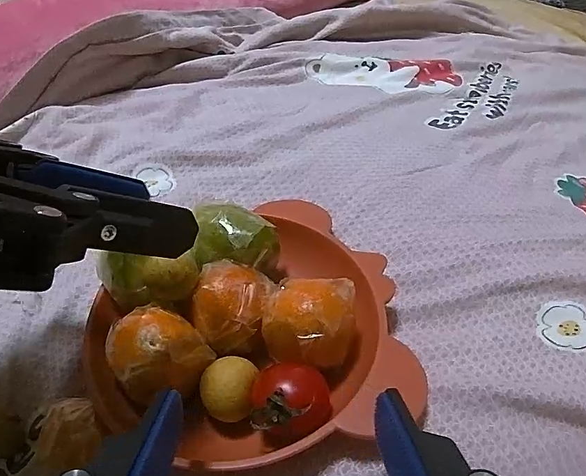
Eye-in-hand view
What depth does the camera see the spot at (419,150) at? The spot at (419,150) sits about 30.1 centimeters away.
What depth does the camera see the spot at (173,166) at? The spot at (173,166) sits about 29.2 centimeters away.
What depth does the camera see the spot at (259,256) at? The spot at (259,256) sits about 20.4 centimeters away.
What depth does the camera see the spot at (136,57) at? The spot at (136,57) sits about 42.9 centimeters away.
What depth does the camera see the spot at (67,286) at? The spot at (67,286) sits about 22.0 centimeters away.
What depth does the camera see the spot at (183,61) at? The spot at (183,61) sits about 46.4 centimeters away.
